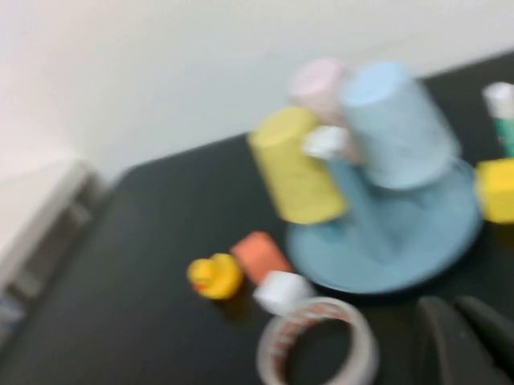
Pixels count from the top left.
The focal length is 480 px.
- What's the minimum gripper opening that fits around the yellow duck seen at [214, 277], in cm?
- Approximately 4.8 centimeters
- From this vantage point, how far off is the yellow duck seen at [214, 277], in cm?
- Approximately 45.6 centimeters
